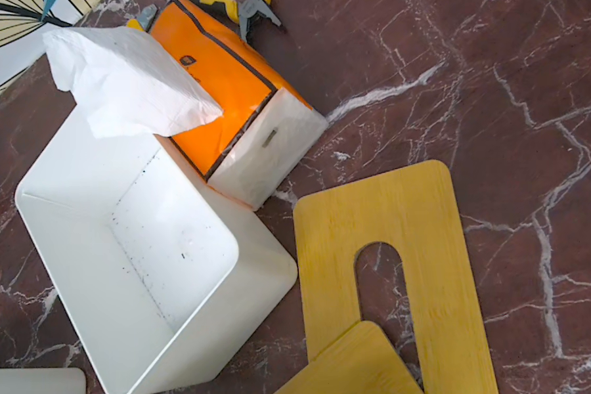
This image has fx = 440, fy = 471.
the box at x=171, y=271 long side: 228 mm
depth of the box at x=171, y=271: 409 mm
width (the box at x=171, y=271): 137 mm
